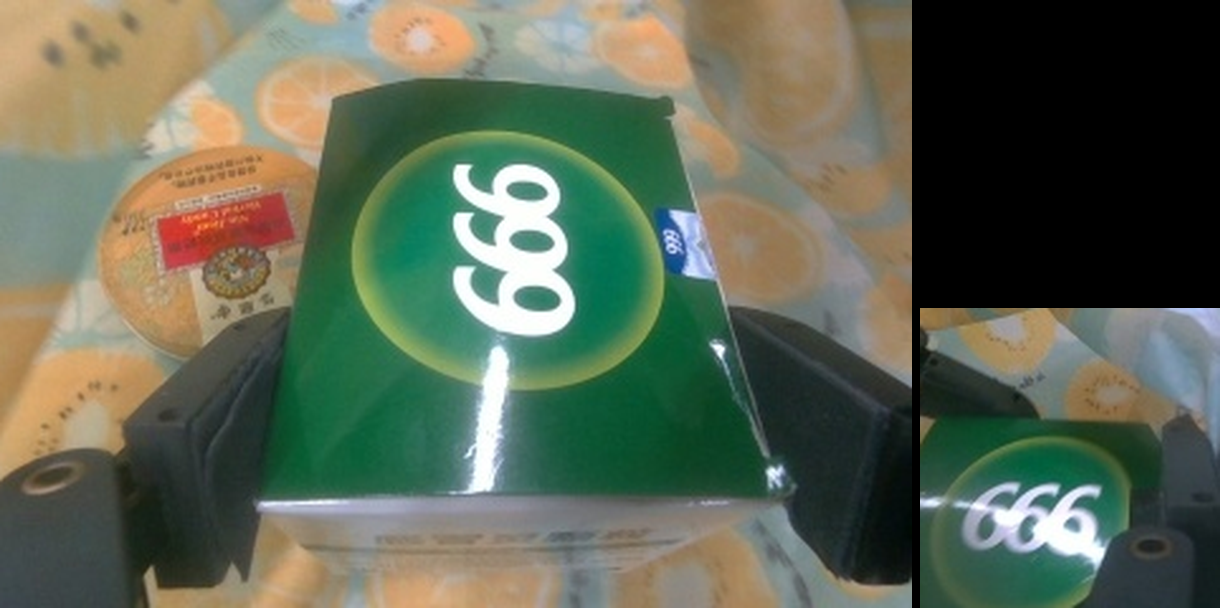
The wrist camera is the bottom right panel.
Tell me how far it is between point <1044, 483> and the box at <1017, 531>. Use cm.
1.4 cm.
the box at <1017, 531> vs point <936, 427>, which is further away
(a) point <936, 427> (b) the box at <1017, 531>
a
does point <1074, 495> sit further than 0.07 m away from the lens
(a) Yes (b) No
a
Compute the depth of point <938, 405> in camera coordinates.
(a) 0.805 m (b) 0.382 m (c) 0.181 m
c
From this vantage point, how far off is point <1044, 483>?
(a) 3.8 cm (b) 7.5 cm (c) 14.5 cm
c
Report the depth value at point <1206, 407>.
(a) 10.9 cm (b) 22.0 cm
a
